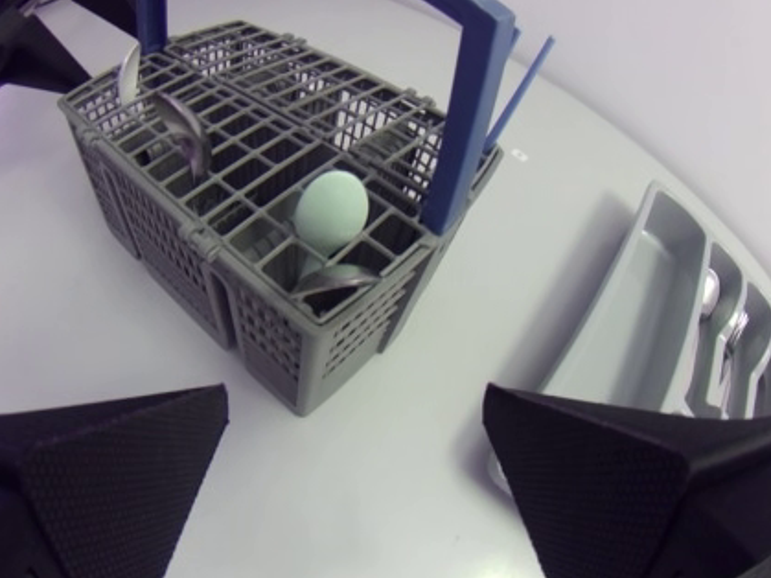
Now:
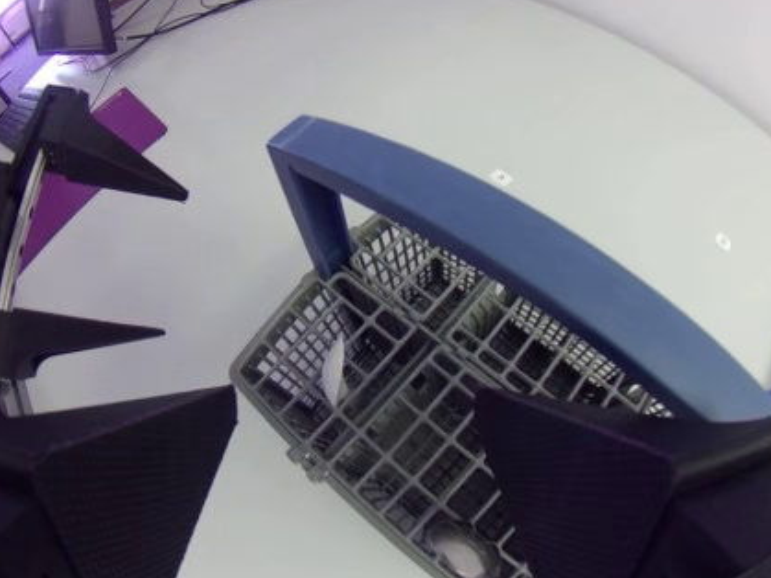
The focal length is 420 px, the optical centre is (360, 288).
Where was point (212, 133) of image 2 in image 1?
[94, 56]
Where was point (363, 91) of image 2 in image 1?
hidden
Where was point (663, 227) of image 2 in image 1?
hidden
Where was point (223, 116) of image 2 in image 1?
[106, 46]
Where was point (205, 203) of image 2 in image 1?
hidden
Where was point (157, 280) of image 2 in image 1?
[19, 145]
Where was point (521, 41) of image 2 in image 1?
[366, 21]
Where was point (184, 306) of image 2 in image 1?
[35, 160]
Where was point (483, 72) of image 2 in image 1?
[324, 34]
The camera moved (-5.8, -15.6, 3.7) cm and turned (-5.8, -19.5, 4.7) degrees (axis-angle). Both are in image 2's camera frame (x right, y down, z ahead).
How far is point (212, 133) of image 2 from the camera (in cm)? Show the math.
Same point in image 1: (94, 56)
Lens distortion: too large to triangulate
Depth ≈ 46.0 cm
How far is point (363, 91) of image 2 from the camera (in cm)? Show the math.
Same point in image 1: hidden, so can't triangulate
Depth ≈ 44.3 cm
